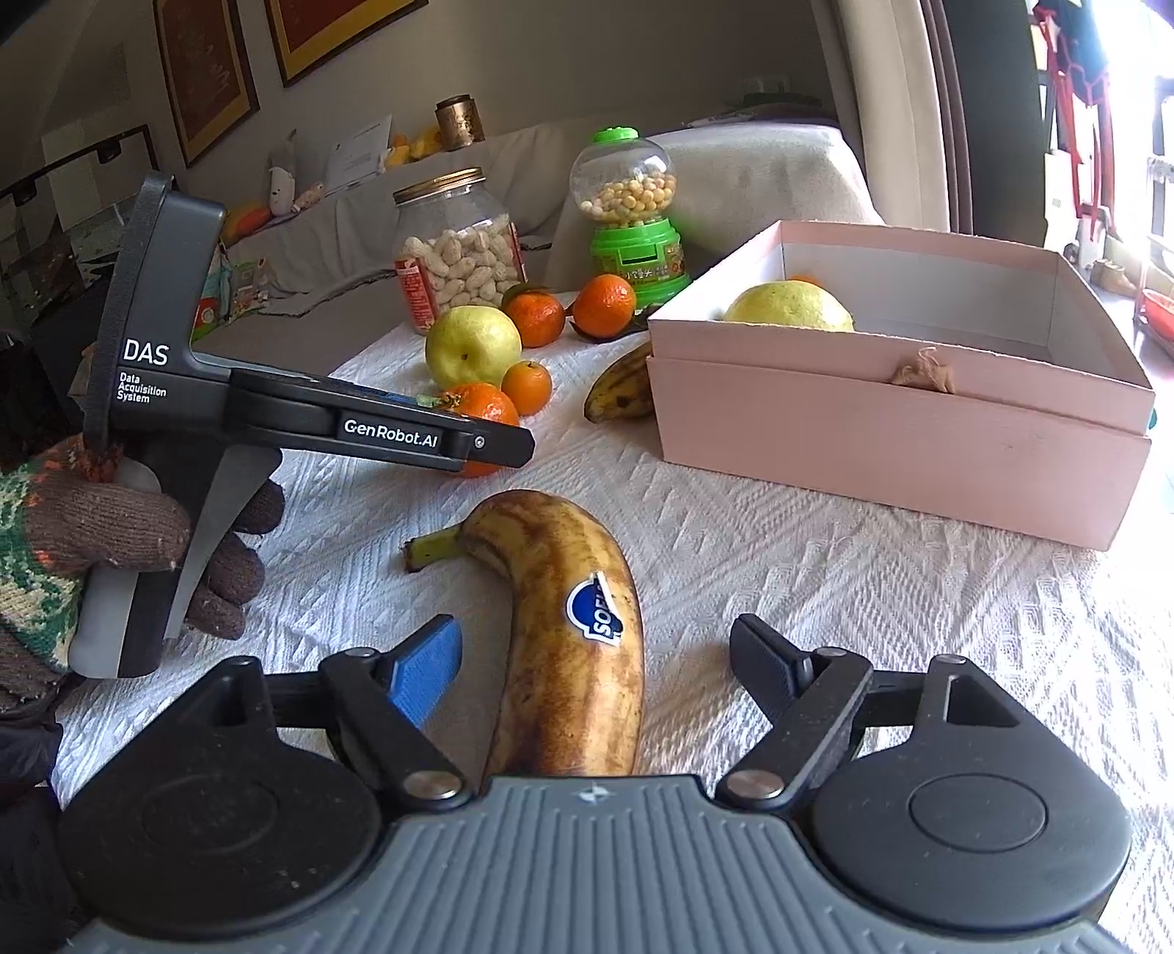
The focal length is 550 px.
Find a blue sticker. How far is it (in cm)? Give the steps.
Position in the image: (593, 614)
Edge pixels: (570, 623), (614, 606)
Apparent span = sqrt((614 - 570)^2 + (623 - 606)^2) = 47 px
Real span ≈ 1.2 cm
Depth = focal length * real span / apparent span = 550 * 1.2 / 47 = 14.0 cm
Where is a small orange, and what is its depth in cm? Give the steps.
Position in the image: (527, 385)
Edge pixels: (513, 364), (543, 406)
Apparent span = sqrt((543 - 513)^2 + (406 - 364)^2) = 52 px
Real span ≈ 2.8 cm
Depth = focal length * real span / apparent span = 550 * 2.8 / 52 = 29.6 cm
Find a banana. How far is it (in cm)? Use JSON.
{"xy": [572, 700], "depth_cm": 11.7}
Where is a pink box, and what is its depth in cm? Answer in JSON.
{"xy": [1041, 445], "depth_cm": 13.4}
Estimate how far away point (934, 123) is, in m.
0.391
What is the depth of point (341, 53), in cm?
117.3
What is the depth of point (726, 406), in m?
0.202
